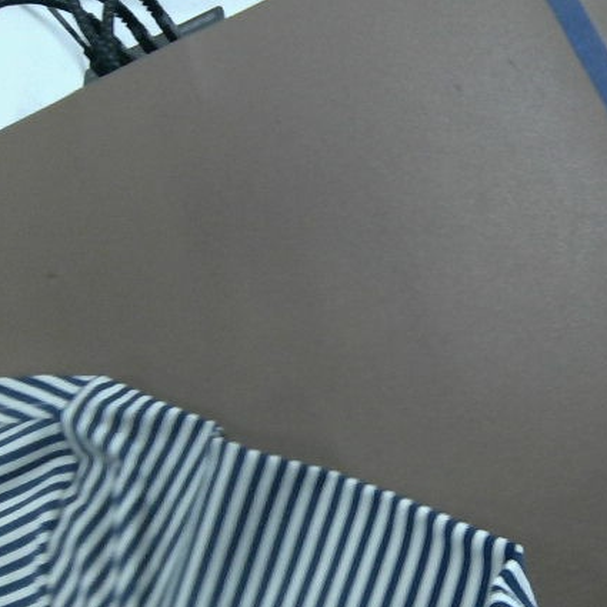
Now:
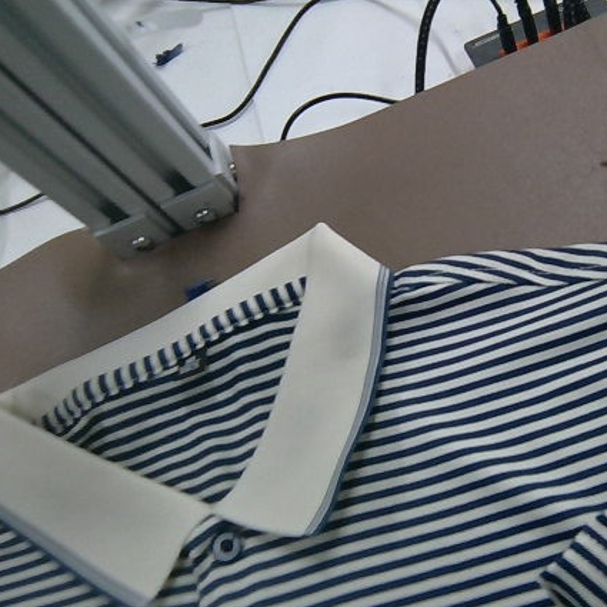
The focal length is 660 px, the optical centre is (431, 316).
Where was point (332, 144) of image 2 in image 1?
out of view
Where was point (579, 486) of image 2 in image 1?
out of view
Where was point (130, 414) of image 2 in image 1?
out of view
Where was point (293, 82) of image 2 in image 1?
out of view
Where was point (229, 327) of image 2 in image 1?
out of view
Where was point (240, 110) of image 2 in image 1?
out of view
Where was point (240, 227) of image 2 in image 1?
out of view
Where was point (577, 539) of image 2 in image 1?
out of view
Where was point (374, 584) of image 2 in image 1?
out of view
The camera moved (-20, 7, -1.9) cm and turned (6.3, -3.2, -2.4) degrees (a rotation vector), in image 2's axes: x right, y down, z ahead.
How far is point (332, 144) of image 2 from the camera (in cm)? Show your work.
In image 1: out of view, so can't triangulate
Depth: about 31.5 cm
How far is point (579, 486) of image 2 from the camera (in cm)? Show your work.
In image 1: out of view, so can't triangulate
Depth: about 22.4 cm
